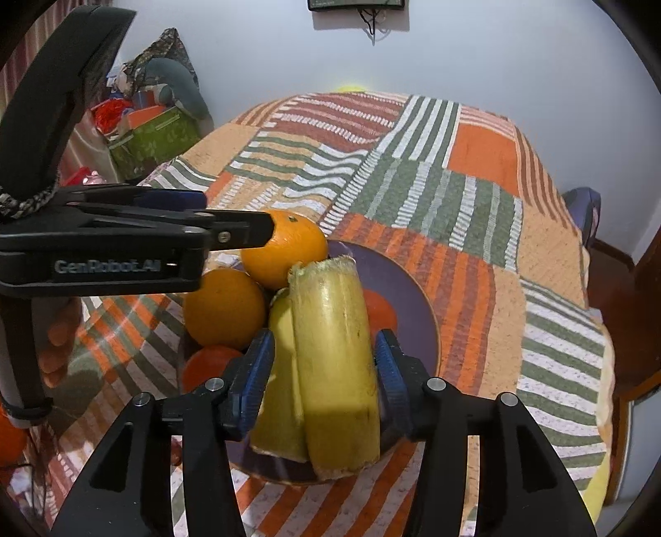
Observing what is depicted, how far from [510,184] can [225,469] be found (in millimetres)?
400

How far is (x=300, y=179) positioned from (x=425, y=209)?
0.520 feet

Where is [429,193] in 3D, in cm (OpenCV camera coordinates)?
(12.4, -9.4, 27.0)

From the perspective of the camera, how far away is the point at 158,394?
157 mm

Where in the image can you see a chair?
[584, 212]

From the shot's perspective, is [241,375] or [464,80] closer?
[241,375]

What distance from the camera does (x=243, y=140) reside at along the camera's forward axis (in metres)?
0.366

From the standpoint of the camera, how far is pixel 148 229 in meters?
0.062

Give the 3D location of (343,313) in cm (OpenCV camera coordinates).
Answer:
(0.9, 1.7, 11.0)

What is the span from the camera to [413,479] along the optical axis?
0.111 m

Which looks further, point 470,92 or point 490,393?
point 470,92

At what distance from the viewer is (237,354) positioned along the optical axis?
144 millimetres

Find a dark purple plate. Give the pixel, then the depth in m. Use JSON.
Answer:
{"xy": [409, 289], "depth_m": 0.177}

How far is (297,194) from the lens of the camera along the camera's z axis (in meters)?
0.293

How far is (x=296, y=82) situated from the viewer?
0.965m

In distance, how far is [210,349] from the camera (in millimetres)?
144

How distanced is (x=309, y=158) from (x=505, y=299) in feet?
0.958

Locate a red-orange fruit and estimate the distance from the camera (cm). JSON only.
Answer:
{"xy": [207, 368], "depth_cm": 13.3}

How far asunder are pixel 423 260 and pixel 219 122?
1.529 meters

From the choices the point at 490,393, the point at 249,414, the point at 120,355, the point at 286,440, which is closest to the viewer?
the point at 249,414
